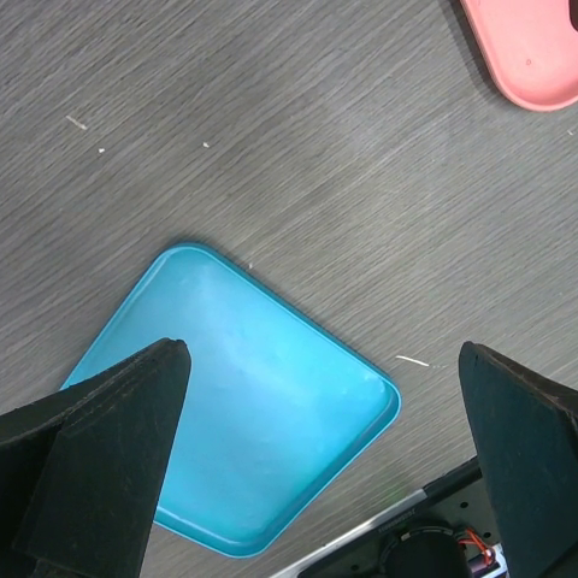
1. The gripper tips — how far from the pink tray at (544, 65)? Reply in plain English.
My estimate: 0.214 meters.
